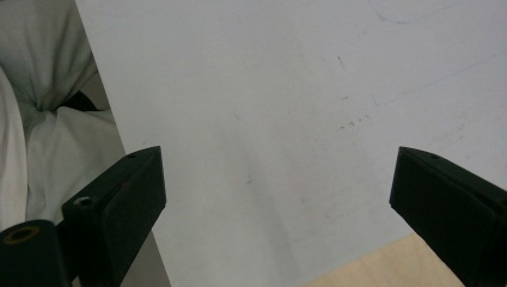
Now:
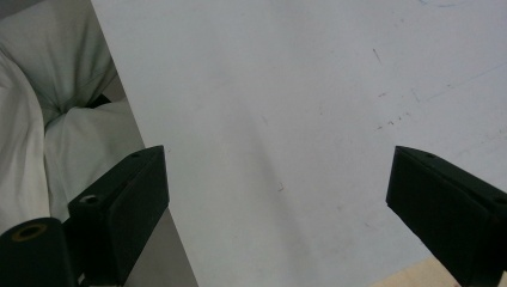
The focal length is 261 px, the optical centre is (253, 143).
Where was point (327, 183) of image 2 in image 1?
[292, 177]
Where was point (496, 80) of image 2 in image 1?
[443, 90]
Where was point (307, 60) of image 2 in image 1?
[279, 64]
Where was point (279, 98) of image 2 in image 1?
[251, 97]
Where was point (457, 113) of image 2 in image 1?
[410, 117]
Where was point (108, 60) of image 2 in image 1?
[88, 56]
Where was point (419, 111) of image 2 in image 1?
[377, 114]
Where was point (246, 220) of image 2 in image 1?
[216, 210]
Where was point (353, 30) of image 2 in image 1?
[321, 39]
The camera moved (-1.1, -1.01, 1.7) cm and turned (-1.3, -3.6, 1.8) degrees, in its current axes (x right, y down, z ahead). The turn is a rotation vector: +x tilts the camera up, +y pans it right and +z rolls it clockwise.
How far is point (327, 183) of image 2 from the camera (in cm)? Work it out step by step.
In image 1: (292, 177)
Lens distortion: small
Corrected for the turn = (292, 177) rotated by (1.3, 3.6, -1.8) degrees = (310, 170)
Disparity in x = 310 - 327 = -17 px
Pixels from centre = 310 - 253 = 57 px
Depth = (focal length * move right - pixels from centre * move ahead) / disparity = (261 * (-1.1) - 57 * 1.7) / (-17) = (-287.1 - 96.9) / (-17) = -384 / (-17) = 22.6 cm
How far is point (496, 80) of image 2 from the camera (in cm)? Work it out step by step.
In image 1: (443, 90)
Lens distortion: small
Corrected for the turn = (443, 90) rotated by (1.3, 3.6, -1.8) degrees = (468, 74)
Disparity in x = 468 - 496 = -28 px
Pixels from centre = 468 - 253 = 215 px
Depth = (focal length * move right - pixels from centre * move ahead) / disparity = (261 * (-1.1) - 215 * 1.7) / (-28) = (-287.1 - 365.5) / (-28) = -652.6 / (-28) = 23.3 cm
